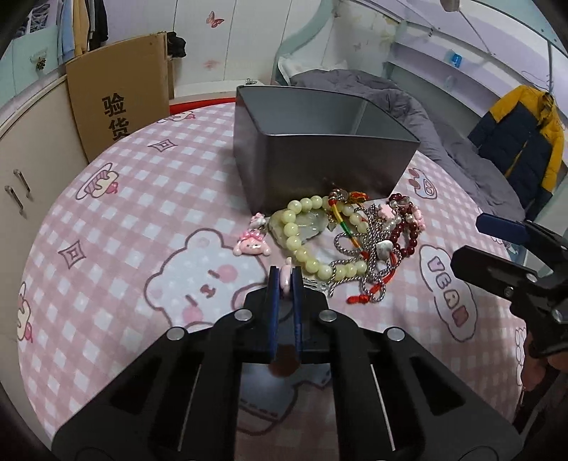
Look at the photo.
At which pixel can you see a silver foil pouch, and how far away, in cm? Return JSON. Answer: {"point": null, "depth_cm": null}
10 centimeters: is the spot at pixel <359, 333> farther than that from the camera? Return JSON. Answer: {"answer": false}
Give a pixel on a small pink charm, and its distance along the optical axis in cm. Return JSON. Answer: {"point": [284, 276], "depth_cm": 12.1}
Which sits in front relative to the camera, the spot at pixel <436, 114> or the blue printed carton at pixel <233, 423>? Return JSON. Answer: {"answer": null}
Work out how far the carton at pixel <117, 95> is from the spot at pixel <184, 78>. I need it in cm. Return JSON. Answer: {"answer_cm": 78.9}
